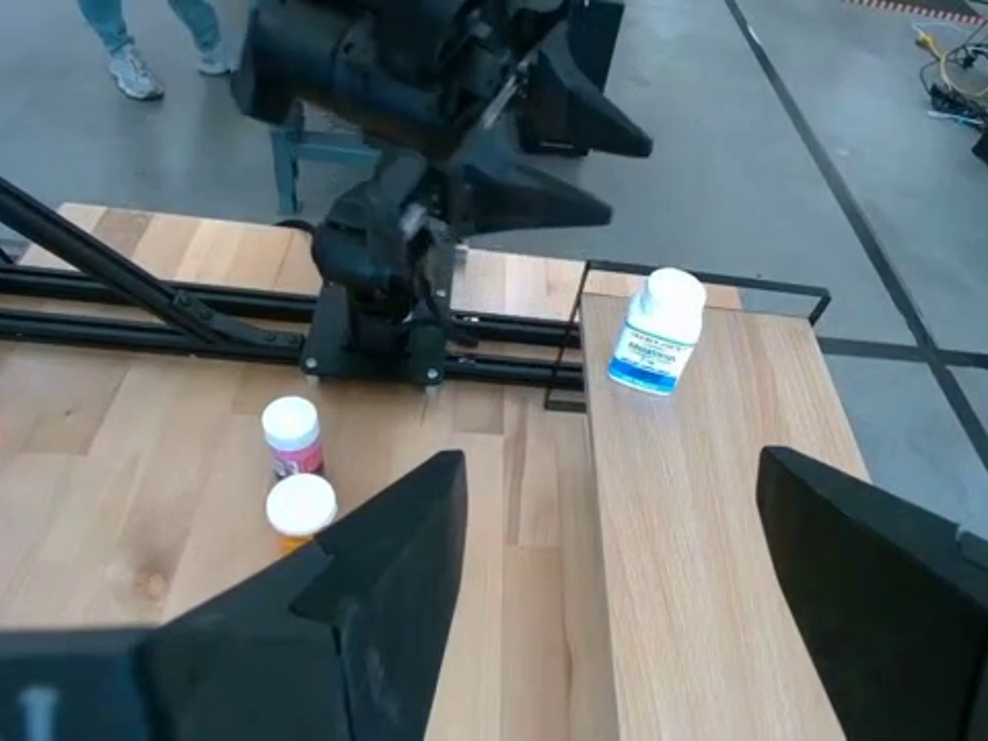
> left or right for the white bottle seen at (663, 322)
right
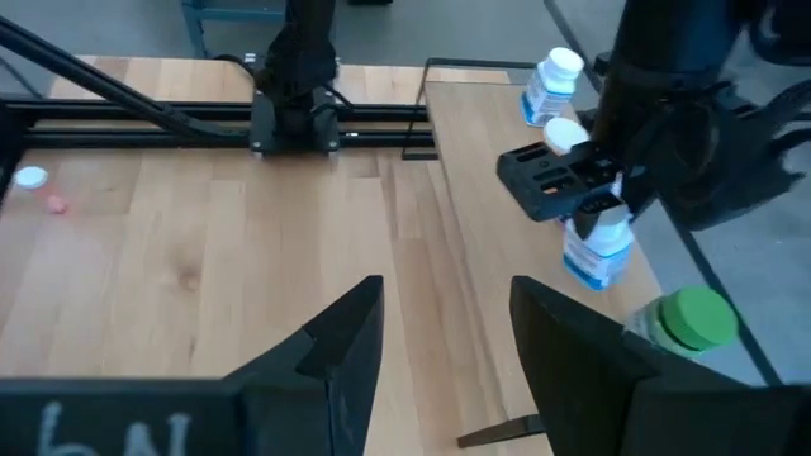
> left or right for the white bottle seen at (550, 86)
right
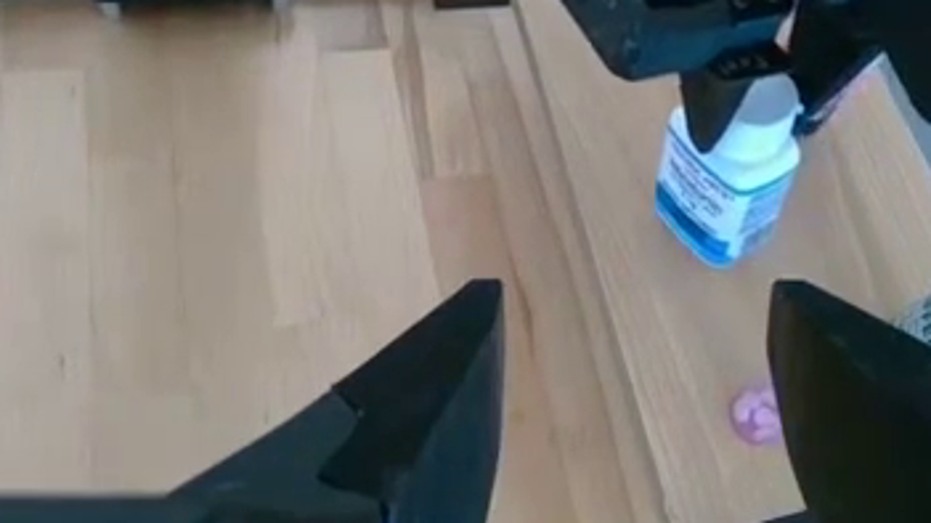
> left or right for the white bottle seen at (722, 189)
right
